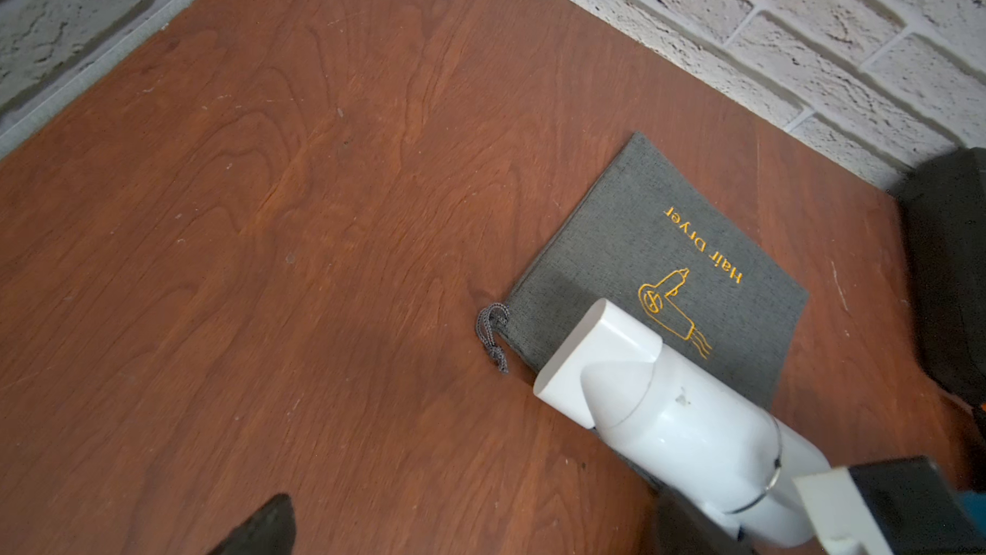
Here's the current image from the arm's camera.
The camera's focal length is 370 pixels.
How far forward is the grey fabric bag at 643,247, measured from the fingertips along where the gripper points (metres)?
approximately 0.229 m
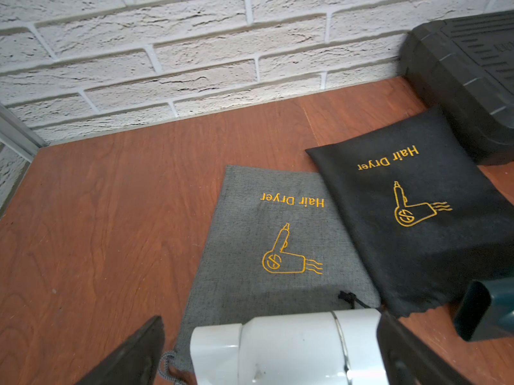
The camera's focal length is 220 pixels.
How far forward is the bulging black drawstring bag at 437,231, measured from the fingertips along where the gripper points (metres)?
approximately 0.159 m
